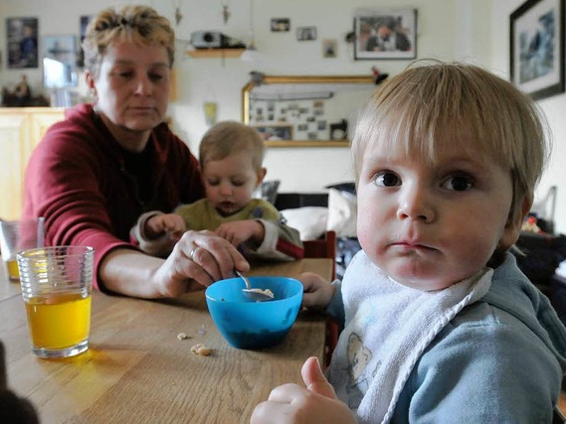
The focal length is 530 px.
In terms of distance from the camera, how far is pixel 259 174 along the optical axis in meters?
1.82

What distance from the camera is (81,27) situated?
5.56 m

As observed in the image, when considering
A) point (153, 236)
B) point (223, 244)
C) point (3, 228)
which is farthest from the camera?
point (153, 236)

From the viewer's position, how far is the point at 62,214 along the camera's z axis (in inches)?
47.4

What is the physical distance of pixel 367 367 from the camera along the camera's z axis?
74cm

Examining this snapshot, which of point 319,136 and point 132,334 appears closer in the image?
point 132,334

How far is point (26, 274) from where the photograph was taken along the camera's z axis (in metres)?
0.74

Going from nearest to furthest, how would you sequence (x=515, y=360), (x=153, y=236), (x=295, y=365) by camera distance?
(x=515, y=360)
(x=295, y=365)
(x=153, y=236)

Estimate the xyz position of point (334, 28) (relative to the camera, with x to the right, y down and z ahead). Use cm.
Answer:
(51, -181, 522)

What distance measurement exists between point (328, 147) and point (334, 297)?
4380mm

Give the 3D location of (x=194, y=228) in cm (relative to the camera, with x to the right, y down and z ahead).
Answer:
(-27, 5, 161)

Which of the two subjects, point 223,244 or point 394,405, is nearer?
point 394,405

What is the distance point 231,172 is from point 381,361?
107cm

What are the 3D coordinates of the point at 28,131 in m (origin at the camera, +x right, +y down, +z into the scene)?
(-2.55, -0.81, 5.31)

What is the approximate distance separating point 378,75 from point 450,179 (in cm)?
469

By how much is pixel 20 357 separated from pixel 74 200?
0.59 meters

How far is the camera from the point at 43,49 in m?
5.62

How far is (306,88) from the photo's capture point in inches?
204

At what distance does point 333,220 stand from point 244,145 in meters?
2.30

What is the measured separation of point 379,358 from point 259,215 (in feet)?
3.16

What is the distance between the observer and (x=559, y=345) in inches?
28.7

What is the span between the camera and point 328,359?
1.08 m

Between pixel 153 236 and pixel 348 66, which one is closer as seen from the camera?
pixel 153 236
